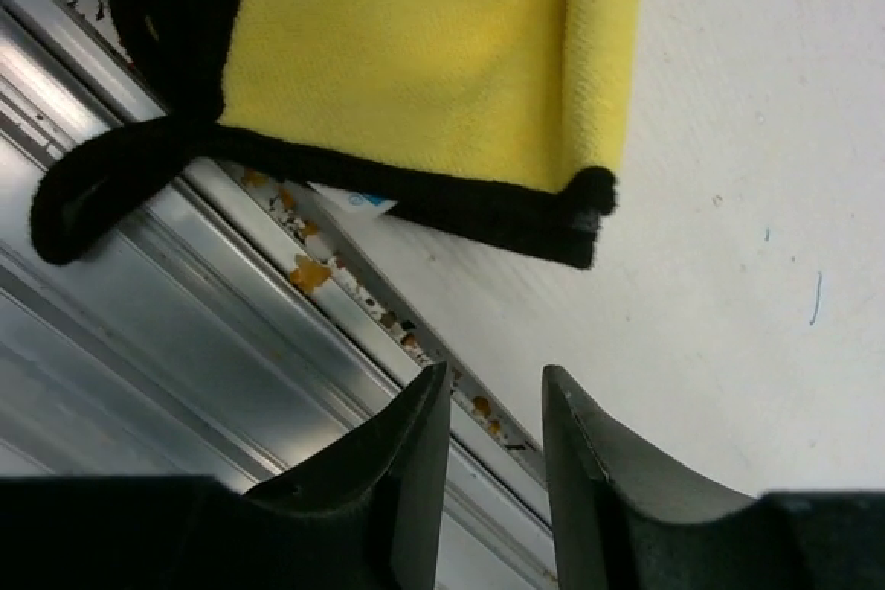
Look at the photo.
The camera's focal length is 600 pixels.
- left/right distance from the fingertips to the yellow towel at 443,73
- Left 14 mm.
